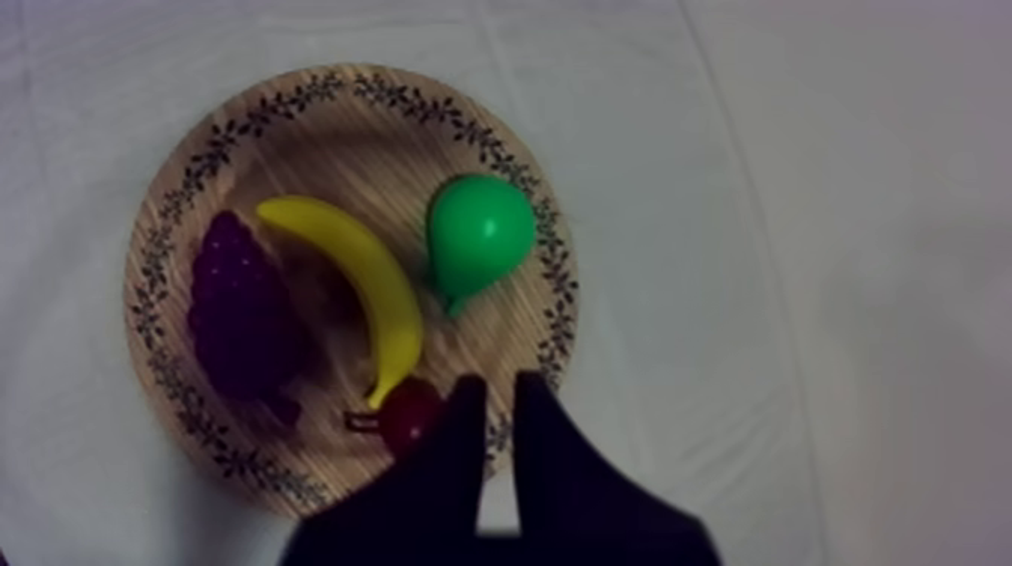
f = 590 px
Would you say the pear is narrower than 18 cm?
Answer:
Yes.
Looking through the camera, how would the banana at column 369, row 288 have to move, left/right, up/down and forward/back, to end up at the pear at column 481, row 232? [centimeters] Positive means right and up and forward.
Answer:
+6.6, +3.3, +0.3
